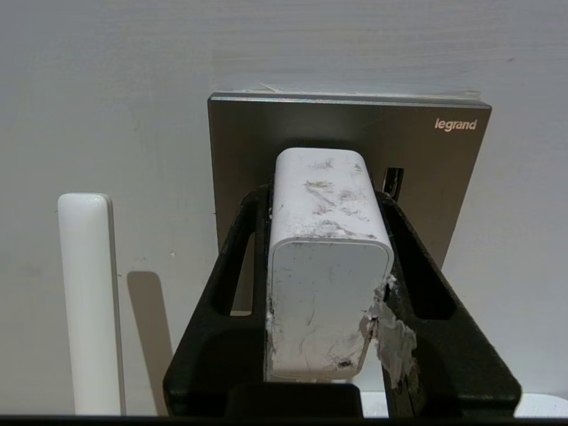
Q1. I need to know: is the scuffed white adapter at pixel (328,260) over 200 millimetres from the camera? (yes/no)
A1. No

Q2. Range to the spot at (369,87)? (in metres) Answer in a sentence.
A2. In this image, the depth of the spot at (369,87) is roughly 0.121 metres.

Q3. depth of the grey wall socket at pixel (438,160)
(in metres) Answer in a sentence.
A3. From the viewpoint of this photo, the grey wall socket at pixel (438,160) is 0.123 metres away.

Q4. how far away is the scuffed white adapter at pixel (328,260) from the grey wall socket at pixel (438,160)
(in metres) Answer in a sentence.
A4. The direct distance between the grey wall socket at pixel (438,160) and the scuffed white adapter at pixel (328,260) works out to 0.058 metres.

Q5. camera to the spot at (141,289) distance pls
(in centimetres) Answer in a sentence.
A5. Measured from the camera, the spot at (141,289) is 15.9 centimetres away.

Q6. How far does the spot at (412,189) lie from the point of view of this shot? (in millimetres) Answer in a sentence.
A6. Relative to the camera, the spot at (412,189) sits at a depth of 128 millimetres.

